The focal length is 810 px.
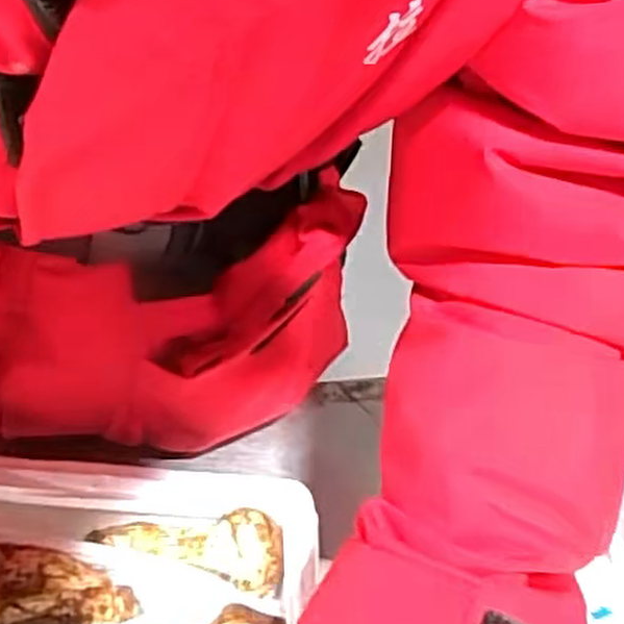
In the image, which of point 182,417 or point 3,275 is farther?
point 182,417

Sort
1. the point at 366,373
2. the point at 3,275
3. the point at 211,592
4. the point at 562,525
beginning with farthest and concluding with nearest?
1. the point at 366,373
2. the point at 211,592
3. the point at 3,275
4. the point at 562,525

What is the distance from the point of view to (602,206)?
293 millimetres

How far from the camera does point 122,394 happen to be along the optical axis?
434mm

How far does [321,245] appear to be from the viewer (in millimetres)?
450

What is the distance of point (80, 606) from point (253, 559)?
0.09 metres

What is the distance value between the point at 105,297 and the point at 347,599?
18.2 centimetres

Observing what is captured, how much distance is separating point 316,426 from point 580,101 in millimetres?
378

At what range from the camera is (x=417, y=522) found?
1.056ft

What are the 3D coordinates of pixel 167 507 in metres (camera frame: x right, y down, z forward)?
(-0.081, 0.108, 0.445)

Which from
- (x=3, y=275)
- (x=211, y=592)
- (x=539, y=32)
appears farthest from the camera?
(x=211, y=592)

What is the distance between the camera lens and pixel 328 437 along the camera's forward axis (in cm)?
60.5

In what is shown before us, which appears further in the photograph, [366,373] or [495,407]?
[366,373]

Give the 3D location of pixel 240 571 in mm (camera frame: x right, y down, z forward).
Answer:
(-38, 133, 422)

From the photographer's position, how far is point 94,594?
1.316 feet

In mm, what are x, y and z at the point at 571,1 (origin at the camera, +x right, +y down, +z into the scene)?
(77, -94, 253)

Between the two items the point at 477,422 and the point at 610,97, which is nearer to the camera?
the point at 610,97

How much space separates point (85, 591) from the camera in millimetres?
400

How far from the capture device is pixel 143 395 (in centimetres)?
43.9

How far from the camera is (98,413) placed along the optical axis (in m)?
0.45

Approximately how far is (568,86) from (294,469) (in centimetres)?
37.2

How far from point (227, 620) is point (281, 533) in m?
0.06

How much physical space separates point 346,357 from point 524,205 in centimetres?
34.8
